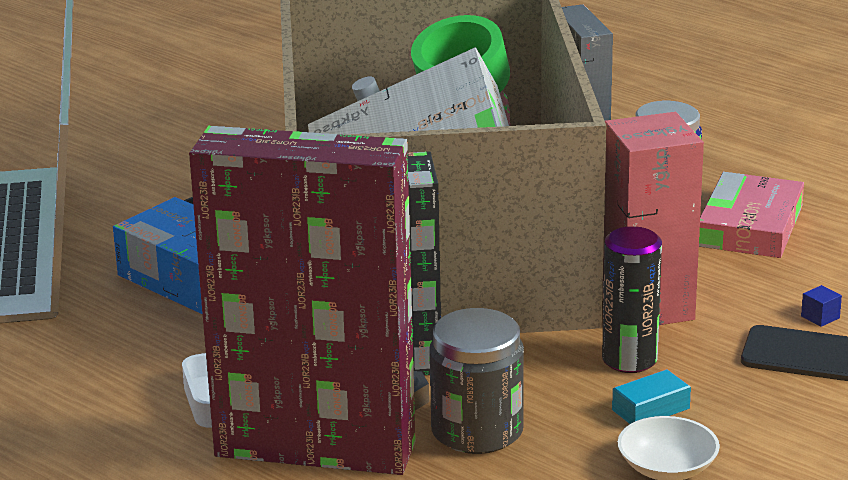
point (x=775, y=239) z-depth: 2.10m
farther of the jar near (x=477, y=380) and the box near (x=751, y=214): The box
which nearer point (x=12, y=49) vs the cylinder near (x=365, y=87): The cylinder near (x=365, y=87)
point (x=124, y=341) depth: 1.99m
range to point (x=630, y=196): 1.92m
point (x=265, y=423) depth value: 1.78m
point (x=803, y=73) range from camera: 2.54m
